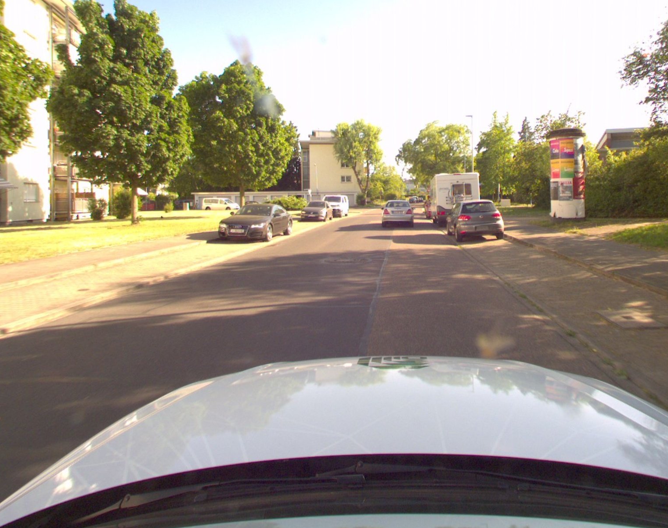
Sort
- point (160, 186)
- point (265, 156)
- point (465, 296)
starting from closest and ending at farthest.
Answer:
point (465, 296) → point (160, 186) → point (265, 156)

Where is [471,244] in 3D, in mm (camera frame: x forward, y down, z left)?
(14375, -673, -4816)

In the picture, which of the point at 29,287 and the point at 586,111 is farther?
the point at 586,111

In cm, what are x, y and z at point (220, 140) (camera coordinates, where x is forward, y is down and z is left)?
(2945, -838, 763)

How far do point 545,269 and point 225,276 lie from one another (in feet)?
22.4

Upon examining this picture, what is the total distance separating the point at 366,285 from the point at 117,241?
34.5ft

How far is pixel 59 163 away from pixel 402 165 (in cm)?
4741

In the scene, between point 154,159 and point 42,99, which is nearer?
point 42,99

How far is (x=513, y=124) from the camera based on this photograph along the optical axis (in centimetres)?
6379

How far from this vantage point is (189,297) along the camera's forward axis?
7438 mm

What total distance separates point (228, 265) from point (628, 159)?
19936mm

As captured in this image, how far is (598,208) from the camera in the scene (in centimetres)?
1955

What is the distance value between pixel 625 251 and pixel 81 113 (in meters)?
22.4

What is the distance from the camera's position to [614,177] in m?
19.4

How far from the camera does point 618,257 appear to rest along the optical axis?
886 cm

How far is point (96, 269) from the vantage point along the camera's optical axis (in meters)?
10.7

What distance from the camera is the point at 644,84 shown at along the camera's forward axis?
12280mm

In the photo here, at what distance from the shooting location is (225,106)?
29.3 meters

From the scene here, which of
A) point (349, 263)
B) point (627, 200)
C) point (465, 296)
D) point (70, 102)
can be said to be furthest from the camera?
point (70, 102)

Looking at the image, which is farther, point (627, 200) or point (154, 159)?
point (154, 159)

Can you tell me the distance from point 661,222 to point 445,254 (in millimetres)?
10259

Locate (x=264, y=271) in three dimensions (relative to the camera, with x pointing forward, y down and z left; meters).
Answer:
(9.72, 0.12, 1.45)

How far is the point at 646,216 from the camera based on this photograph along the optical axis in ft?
58.5
